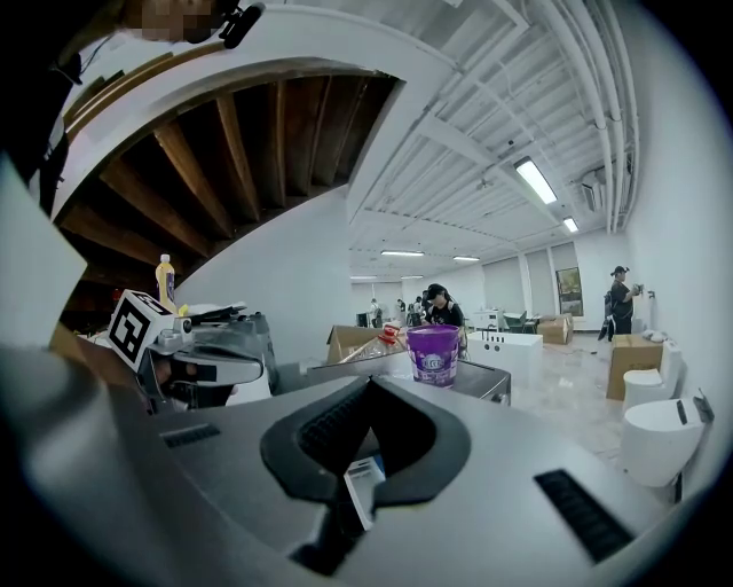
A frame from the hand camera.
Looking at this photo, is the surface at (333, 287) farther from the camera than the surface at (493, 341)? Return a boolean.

false

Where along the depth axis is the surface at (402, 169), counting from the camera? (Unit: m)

1.74 m

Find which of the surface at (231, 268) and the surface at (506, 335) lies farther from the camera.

the surface at (506, 335)

